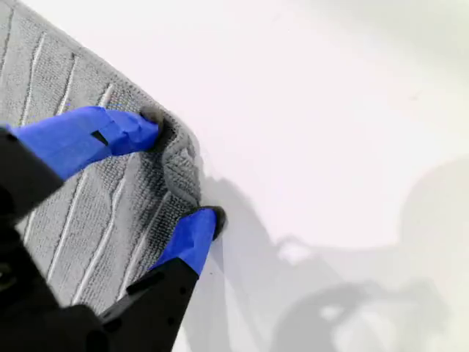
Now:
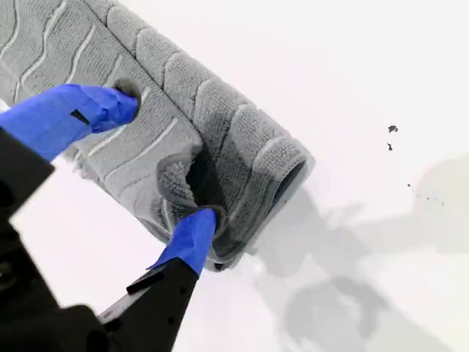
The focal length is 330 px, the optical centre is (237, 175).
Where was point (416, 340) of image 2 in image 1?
out of view
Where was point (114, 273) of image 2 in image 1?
out of view
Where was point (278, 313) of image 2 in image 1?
out of view
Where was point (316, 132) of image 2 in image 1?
out of view
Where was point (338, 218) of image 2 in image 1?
out of view
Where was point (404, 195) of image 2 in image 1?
out of view
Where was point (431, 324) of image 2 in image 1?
out of view
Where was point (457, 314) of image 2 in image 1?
out of view
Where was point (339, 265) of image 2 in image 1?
out of view
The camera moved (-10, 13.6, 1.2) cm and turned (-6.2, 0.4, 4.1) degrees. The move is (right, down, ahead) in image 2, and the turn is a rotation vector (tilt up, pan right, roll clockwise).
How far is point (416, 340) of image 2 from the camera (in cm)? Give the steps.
Match in image 1: out of view, so can't triangulate
Estimated depth ≈ 17.8 cm
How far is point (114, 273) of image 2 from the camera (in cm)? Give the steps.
Match in image 1: out of view, so can't triangulate
Estimated depth ≈ 27.1 cm
